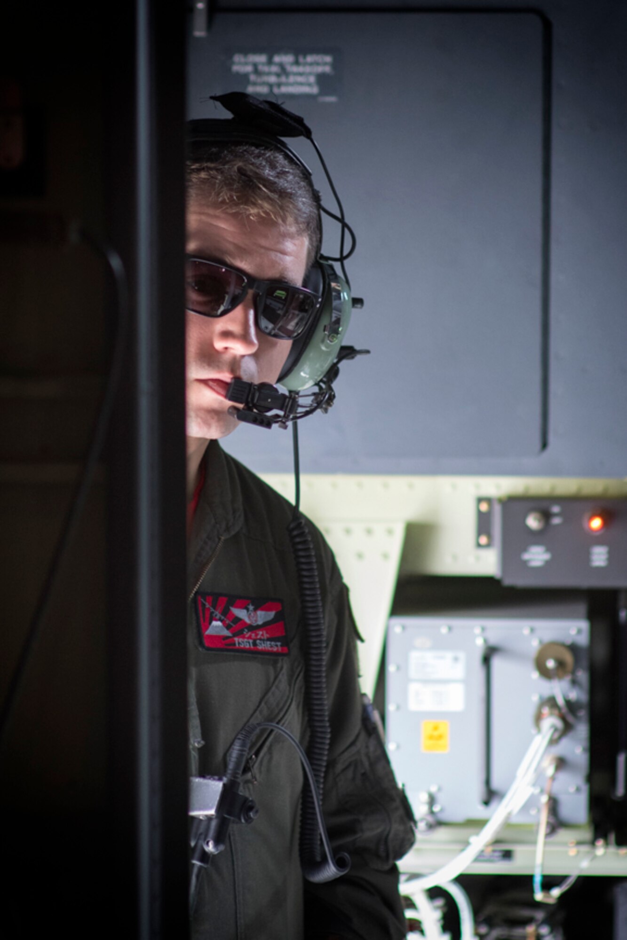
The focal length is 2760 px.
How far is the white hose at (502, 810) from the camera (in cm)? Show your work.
Endpoints: (561, 721), (410, 896)
Physical span: about 25.3 cm
Span in the image = sqrt((561 - 410)^2 + (896 - 721)^2) = 231 px
Depth = focal length * physical span / span in the image = 2760 * 25.3 / 231 = 302.3 cm
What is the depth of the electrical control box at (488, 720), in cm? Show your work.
Endpoints: (483, 617), (483, 819)
Physical span: about 22.4 cm
Span in the image = 819 - 617 = 202 px
Depth = focal length * physical span / span in the image = 2760 * 22.4 / 202 = 306.1 cm
